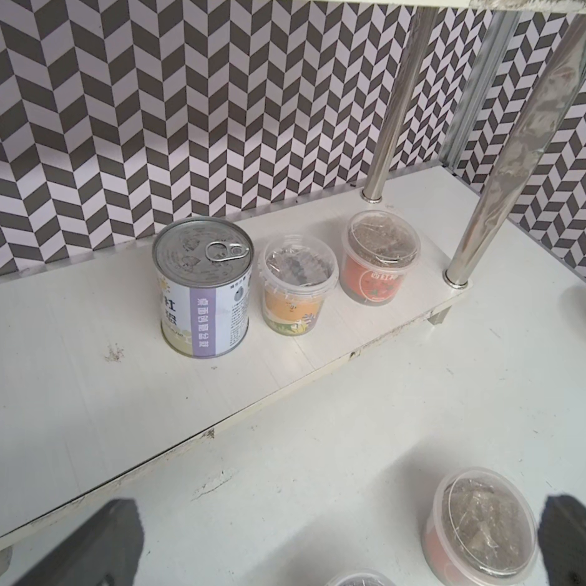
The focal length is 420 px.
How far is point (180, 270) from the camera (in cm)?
30.3
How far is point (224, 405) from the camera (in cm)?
32.7
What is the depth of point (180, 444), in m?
0.304
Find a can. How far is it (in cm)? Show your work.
Pixel: (203, 251)
Edges: (160, 287), (248, 287)
Apparent size = 248 − 160 = 88 px
True size ≈ 6.4 cm
Depth = focal length × true size ÷ apparent size = 420 × 6.4 ÷ 88 = 30.5 cm
